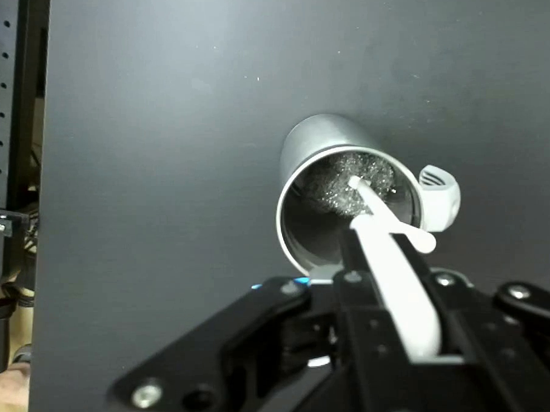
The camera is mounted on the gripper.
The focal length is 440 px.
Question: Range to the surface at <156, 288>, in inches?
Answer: 20.5 inches

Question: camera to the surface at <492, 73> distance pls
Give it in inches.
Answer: 17.3 inches

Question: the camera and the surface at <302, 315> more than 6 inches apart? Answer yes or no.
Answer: no

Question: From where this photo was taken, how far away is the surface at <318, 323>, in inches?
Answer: 4.7 inches

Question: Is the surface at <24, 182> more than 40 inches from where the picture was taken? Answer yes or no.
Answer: no

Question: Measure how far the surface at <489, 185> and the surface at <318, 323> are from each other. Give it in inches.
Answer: 16.4 inches

